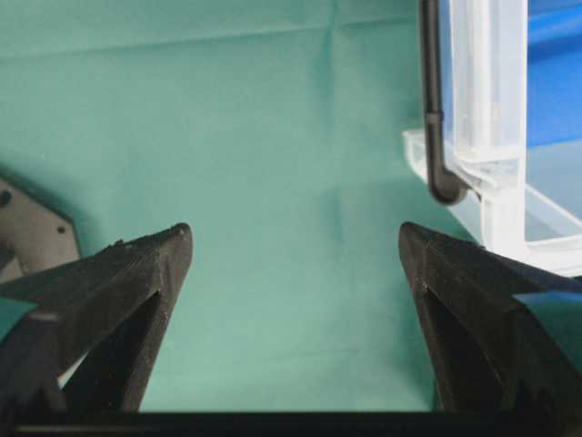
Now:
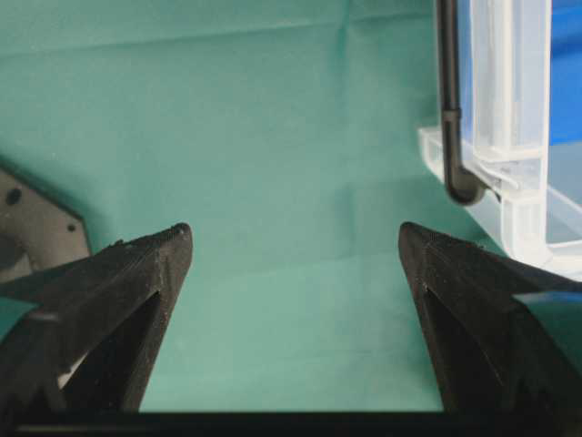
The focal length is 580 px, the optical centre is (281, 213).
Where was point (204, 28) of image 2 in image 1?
[192, 33]
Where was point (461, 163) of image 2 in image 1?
[443, 164]
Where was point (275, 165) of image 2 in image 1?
[263, 167]
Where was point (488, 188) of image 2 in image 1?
[469, 187]
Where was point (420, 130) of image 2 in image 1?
[405, 133]
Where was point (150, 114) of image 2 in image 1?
[139, 117]
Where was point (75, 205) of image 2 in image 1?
[65, 207]
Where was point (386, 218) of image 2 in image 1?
[371, 219]
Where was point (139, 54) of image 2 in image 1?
[128, 58]
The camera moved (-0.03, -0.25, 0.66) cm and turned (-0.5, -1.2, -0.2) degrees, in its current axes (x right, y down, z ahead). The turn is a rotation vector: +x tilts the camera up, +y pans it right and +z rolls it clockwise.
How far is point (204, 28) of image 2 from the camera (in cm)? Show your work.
Same point in image 1: (192, 33)
Lens distortion: small
With the camera's turn undone = (192, 33) rotated by (0.5, 1.2, 0.2) degrees = (205, 28)
Disparity in x = 205 - 204 = 1 px, too small to triangulate
Depth ≈ 35.8 cm
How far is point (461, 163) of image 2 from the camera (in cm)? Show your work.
Same point in image 1: (443, 164)
Lens distortion: small
With the camera's turn undone = (443, 164) rotated by (0.5, 1.2, 0.2) degrees = (456, 159)
Disparity in x = 456 - 461 = -5 px, too small to triangulate
Depth ≈ 29.4 cm
